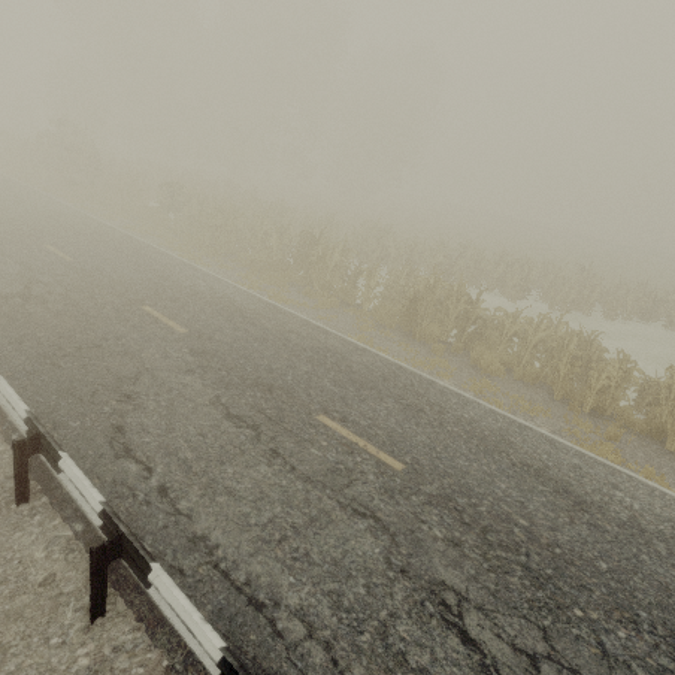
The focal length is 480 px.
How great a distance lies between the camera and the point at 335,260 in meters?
16.2

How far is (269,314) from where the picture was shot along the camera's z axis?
12.9m

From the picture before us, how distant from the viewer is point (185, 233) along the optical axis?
2014 centimetres

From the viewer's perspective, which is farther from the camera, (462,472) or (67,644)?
(462,472)

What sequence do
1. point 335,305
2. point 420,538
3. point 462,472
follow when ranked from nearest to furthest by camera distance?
1. point 420,538
2. point 462,472
3. point 335,305

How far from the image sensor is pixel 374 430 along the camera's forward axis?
323 inches

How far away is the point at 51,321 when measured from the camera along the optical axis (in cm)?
1009

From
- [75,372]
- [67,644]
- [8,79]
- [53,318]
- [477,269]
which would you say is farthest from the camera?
[8,79]

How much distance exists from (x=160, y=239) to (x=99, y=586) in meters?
16.9

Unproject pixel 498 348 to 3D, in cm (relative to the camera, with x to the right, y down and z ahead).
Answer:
(460, 29, 1351)

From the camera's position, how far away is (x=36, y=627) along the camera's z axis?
15.2ft

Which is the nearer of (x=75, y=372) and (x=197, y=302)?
(x=75, y=372)

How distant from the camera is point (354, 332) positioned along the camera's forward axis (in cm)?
1334

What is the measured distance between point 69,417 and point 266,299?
24.6 feet

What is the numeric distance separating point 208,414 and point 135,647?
3648 mm

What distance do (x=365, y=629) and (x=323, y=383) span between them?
200 inches

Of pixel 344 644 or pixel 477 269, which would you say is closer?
pixel 344 644

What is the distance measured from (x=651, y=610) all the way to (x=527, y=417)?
4.91 meters
